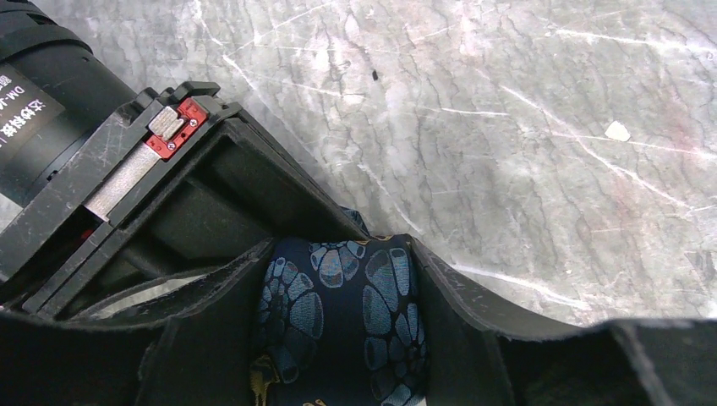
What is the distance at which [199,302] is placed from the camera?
0.082m

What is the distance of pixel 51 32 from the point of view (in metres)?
0.122

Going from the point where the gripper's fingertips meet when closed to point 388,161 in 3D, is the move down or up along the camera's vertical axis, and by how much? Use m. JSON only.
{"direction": "up", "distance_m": 0.039}

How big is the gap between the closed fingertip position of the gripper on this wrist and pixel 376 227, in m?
0.033

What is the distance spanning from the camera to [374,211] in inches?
7.05

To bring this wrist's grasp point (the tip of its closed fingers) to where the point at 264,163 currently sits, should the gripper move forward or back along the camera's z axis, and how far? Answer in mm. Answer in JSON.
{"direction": "back", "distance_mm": 20}

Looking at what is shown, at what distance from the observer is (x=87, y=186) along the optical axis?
0.356 feet

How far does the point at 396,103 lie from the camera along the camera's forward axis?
0.188m

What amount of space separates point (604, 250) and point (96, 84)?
0.692 ft

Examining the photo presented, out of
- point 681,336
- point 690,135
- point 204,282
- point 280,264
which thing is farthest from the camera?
point 690,135

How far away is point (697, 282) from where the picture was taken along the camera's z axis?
15.1 centimetres

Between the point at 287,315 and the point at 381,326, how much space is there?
1.18 inches

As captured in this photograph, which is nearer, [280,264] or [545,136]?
[280,264]

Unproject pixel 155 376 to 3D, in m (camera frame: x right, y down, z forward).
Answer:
(-0.033, 0.028, 0.059)

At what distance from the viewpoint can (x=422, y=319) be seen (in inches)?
4.41

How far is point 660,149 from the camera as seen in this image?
16.3 cm

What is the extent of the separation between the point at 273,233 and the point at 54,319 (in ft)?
0.271

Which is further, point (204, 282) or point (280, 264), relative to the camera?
point (280, 264)

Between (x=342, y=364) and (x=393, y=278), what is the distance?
0.031 metres

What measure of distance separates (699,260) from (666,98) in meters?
0.074

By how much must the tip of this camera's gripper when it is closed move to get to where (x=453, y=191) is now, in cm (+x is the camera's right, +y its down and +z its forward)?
(5.2, -2.4, 2.5)

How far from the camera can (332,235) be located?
147 millimetres

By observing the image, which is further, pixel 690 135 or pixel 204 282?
pixel 690 135

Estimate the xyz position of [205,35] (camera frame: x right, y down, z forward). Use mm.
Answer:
(-91, -102, 216)

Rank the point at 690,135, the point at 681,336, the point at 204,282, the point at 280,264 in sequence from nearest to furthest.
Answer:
the point at 681,336, the point at 204,282, the point at 280,264, the point at 690,135

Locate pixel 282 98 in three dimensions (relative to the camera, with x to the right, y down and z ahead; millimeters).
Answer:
(-41, -58, 199)

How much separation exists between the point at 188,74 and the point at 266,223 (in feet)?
0.415
